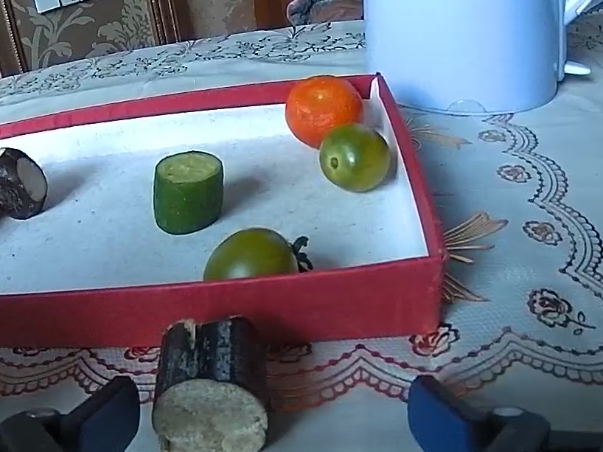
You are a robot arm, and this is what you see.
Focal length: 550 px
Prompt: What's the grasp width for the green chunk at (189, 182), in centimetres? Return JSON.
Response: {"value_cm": 3.2}

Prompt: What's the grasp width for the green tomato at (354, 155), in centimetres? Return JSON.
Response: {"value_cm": 3.4}

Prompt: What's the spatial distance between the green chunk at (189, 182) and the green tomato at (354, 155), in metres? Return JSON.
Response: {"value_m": 0.077}

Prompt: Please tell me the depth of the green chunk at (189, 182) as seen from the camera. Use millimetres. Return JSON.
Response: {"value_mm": 240}

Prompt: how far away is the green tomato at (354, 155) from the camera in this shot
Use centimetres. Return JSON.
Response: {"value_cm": 25.2}

